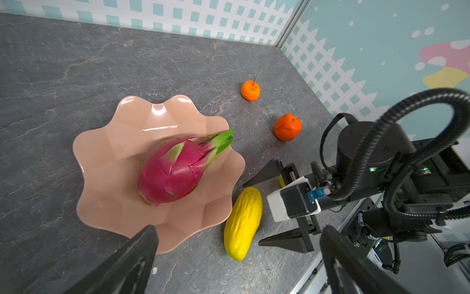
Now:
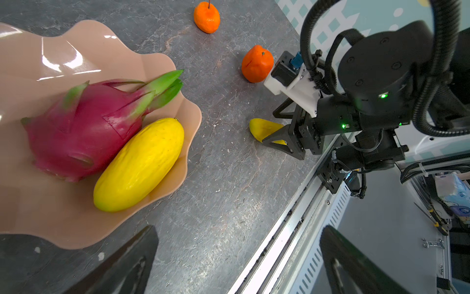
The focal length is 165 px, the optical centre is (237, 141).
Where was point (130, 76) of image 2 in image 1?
[196, 130]
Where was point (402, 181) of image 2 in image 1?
[446, 264]
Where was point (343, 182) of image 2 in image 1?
[372, 250]
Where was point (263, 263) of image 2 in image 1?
out of view
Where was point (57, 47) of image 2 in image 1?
[158, 110]
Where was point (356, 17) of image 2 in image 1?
[375, 95]
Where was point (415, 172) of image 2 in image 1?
[462, 256]
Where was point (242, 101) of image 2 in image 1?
[273, 155]
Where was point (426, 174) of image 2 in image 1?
out of view
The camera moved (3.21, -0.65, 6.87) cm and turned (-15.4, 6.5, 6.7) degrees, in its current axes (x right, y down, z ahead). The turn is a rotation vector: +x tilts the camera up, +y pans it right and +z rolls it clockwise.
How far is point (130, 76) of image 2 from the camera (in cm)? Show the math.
In image 1: (196, 130)
Lens distortion: small
With the camera's turn undone = (196, 130) rotated by (15.4, -6.5, -6.7) degrees = (169, 89)
Disparity in x = 169 − 130 = 39 px
Pixels from centre = 169 − 237 = -68 px
Depth = (focal length × move right − pixels from centre × move ahead) / disparity = (165 × 3.21 − (-68) × 6.87) / 39 = (529.65 − (-467.16)) / 39 = 996.81 / 39 = 25.6 cm
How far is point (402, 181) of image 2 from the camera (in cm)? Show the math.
In image 1: (446, 264)
Lens distortion: small, but non-square pixels can throw off triangulation
Estimated depth ≈ 59.7 cm
